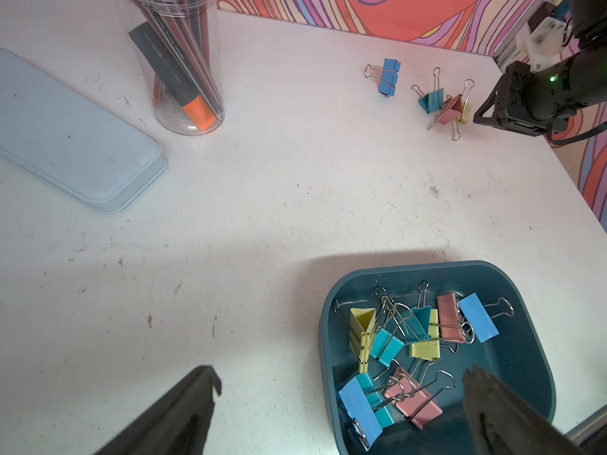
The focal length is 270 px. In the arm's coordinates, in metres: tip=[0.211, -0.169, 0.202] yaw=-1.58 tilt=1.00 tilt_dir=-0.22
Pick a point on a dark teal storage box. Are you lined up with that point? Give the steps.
Dark teal storage box: pixel (408, 449)
Spot straight below the gripper: (276, 385)
Error right in the image ~ 0.125 m
Error up in the image ~ -0.050 m
Image right, in the arm's axes = (cos(yaw), sin(yaw)) = (cos(-1.58), sin(-1.58)) = (-0.009, -1.000)
Image up, in the arm's axes = (-sin(yaw), cos(yaw)) = (1.000, -0.009)
Move = error right * image right + error up * image up = 0.125 * (-0.009, -1.000) + (-0.050) * (1.000, -0.009) = (-0.051, -0.125) m
Target = tip + move = (0.211, -0.169) + (-0.051, -0.125) = (0.160, -0.294) m
Distance to move = sqrt((-0.051)**2 + (-0.125)**2) = 0.135 m
Lined up (within 0.02 m)? 0.135 >= 0.02, so no
